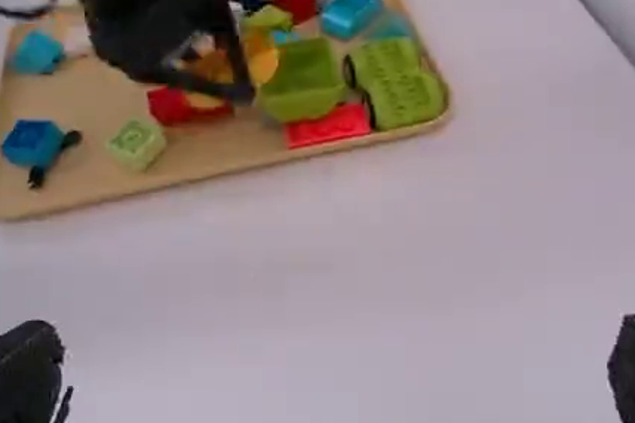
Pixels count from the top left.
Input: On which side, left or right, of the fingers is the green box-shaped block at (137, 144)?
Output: left
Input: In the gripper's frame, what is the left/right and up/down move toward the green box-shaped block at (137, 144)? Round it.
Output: left by 0.15 m, then down by 0.12 m
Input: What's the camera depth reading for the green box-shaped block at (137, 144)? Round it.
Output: 0.44 m
